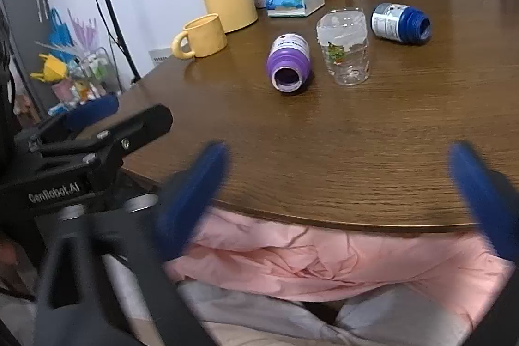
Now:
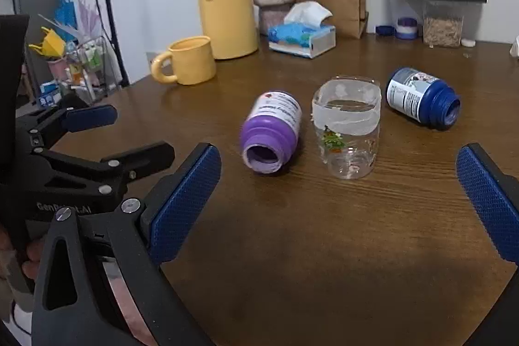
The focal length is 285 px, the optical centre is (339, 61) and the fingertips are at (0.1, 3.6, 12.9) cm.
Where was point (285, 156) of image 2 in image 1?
[303, 75]
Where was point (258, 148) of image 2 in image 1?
[283, 71]
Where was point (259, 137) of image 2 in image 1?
[283, 62]
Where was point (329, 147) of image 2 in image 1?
[334, 59]
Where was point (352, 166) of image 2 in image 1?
[353, 75]
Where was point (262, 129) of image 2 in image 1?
[283, 57]
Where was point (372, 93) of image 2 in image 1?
[359, 18]
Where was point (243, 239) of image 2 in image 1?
[282, 137]
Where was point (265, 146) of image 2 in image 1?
[288, 67]
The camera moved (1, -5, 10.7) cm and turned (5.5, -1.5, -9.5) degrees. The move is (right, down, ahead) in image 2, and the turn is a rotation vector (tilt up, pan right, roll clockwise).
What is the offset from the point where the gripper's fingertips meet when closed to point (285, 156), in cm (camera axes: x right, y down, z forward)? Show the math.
Same point in image 1: (303, 75)
Lens distortion: too large to triangulate
Depth by eye ≈ 27.9 cm
Right of the camera ≈ -5.6 cm
Down from the camera ≈ 9.8 cm
Offset = (right, down, depth) - fingertips = (-5.6, 9.8, 27.9) - (0.1, 3.6, 12.9) = (-5.7, 6.2, 15.0) cm
Is that point where the fingertips would close? no
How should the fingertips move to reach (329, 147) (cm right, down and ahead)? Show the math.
Same point in image 1: (334, 59)
Lens distortion: small
Corrected for the turn = (334, 59) rotated by (-5.5, 1.5, 9.5) degrees = (340, 86)
Disparity in y = 86 - 147 = -61 px
Pixels from centre = 86 - 61 = 25 px
Depth = (focal length * move down - pixels from centre * move ahead) / disparity = (285 * (-5) - 25 * 10.7) / (-61) = (-1425 - 267.5) / (-61) = -1692.5 / (-61) = 27.7 cm
Right of the camera ≈ -1.0 cm
Down from the camera ≈ 8.6 cm
Offset = (right, down, depth) - fingertips = (-1.0, 8.6, 27.7) - (0.1, 3.6, 12.9) = (-1.1, 5.0, 14.8) cm
Is that point where the fingertips would close? no
